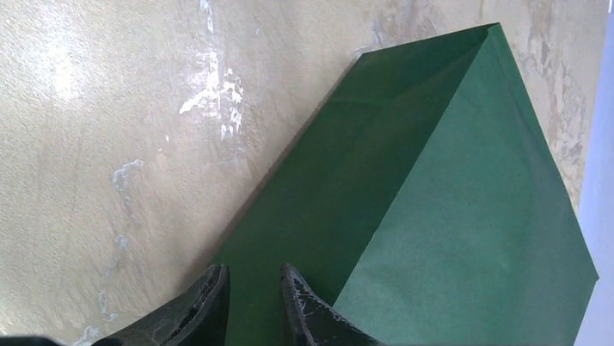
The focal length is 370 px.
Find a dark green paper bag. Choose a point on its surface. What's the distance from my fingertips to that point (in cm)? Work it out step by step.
Where the fingertips would meet: pixel (253, 270), depth ≈ 14.8 cm
Dark green paper bag: pixel (412, 208), depth ≈ 14.7 cm
Forward = object depth - fingertip depth = 14.7 - 14.8 = -0.1 cm
Right of the fingertips ≈ 6.3 cm
Down from the fingertips ≈ -2.5 cm
Total distance = √(forward² + right² + down²) = √((-0.1)² + 6.3² + (-2.5)²) = 6.8 cm
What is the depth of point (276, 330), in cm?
14.7
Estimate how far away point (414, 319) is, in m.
0.150
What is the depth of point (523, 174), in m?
0.193
